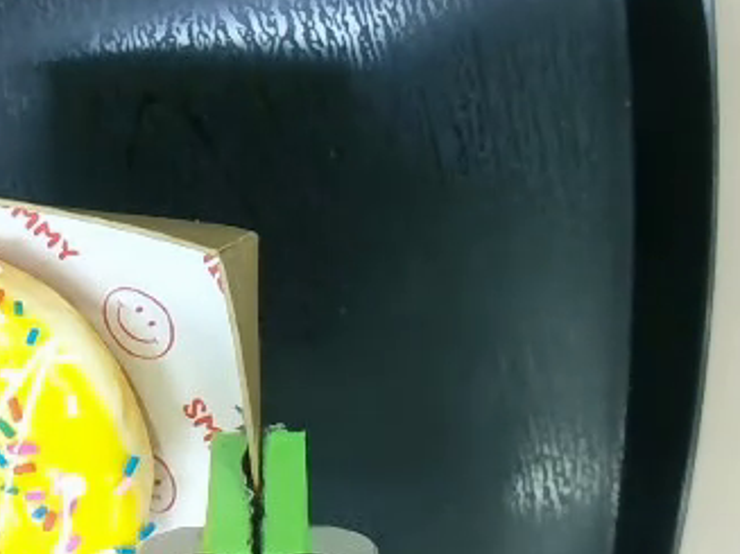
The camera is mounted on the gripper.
Operator: Camera distance of pixel (308, 254)?
A: 21.8 inches B: 9.9 inches C: 105.1 inches D: 47.9 inches
Robot: B: 9.9 inches
Operator: nearer the camera? pixel (433, 530) or pixel (265, 132)
A: pixel (265, 132) B: pixel (433, 530)
Robot: A: pixel (265, 132)
Operator: Who is nearer to the camera, pixel (433, 68) or pixel (78, 381)?
A: pixel (78, 381) B: pixel (433, 68)
Robot: A: pixel (78, 381)
Operator: Checking: how far is pixel (498, 50) from my camera right now?
A: 68.2 inches B: 34.5 inches C: 17.4 inches D: 8.8 inches
Robot: D: 8.8 inches
Operator: please estimate depth for pixel (254, 202)
A: 31.7 inches B: 5.4 inches C: 17.6 inches D: 9.7 inches
Robot: D: 9.7 inches
Operator: Could you work out the distance between pixel (308, 254) and pixel (78, 381)?
A: 2.2 inches B: 4.8 inches
Robot: B: 4.8 inches
